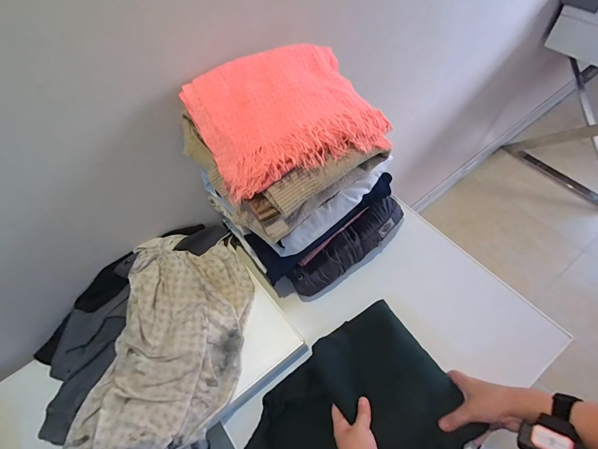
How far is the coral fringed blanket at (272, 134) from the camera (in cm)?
50.1
